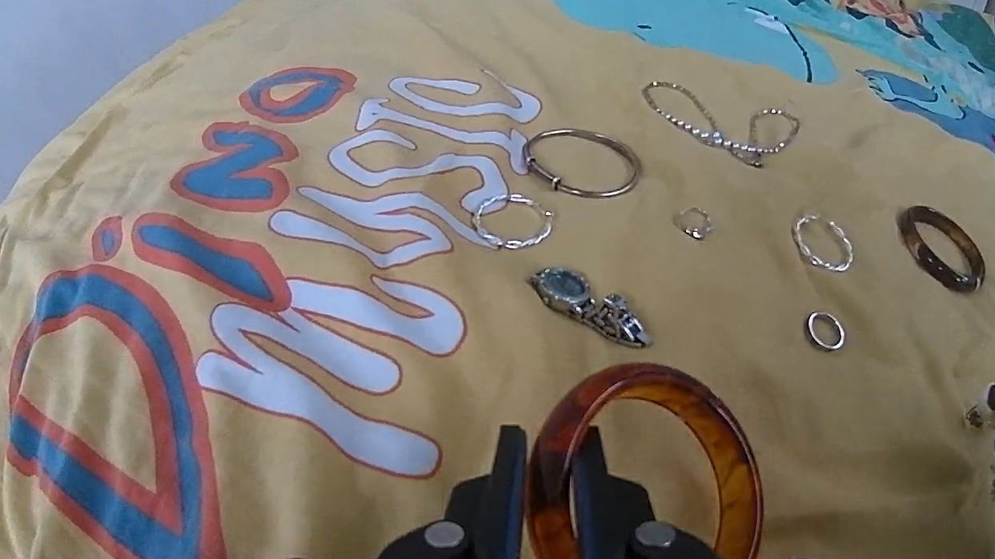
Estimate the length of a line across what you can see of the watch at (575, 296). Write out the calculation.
Actual size ~ 5.6 cm
Edge pixels: (534, 274), (648, 335)
Apparent size = sqrt((648 - 534)**2 + (335 - 274)**2) = 129 px
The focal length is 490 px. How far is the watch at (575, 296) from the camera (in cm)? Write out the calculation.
Depth = focal length * actual size / apparent size = 490 * 5.6 / 129 = 21.3 cm
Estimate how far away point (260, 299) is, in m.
0.185
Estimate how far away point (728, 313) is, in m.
0.210
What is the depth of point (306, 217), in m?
0.217
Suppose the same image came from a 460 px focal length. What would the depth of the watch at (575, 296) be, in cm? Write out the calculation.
Depth = focal length * actual size / apparent size = 460 * 5.6 / 129 = 20.0 cm
